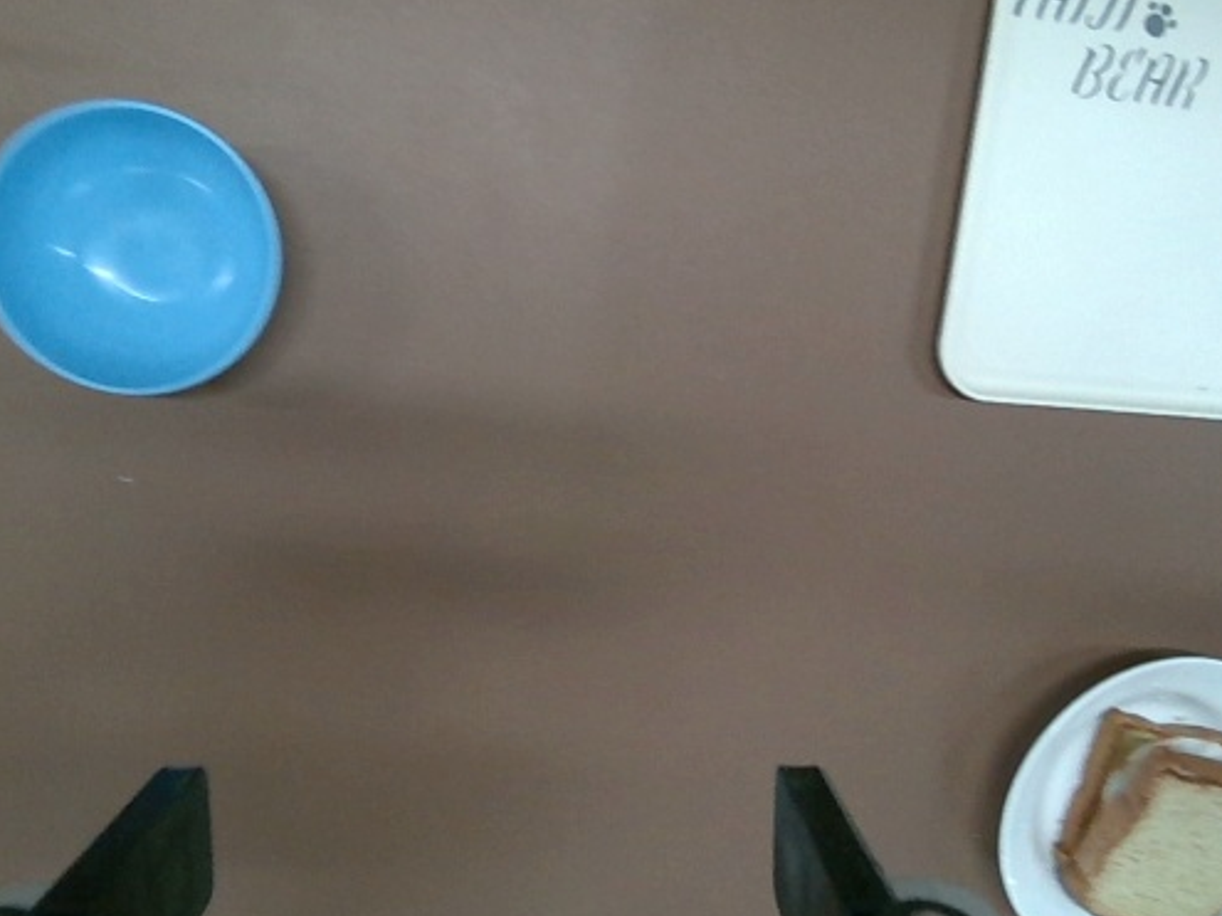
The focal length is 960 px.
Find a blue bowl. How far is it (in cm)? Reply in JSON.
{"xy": [129, 248], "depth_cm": 47.3}
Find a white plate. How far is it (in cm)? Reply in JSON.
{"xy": [1208, 692], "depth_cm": 60.2}
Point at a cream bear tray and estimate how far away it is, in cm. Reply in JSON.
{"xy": [1149, 240], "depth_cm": 55.9}
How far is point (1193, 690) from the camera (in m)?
0.60
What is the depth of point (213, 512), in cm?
51.4
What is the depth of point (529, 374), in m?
0.52
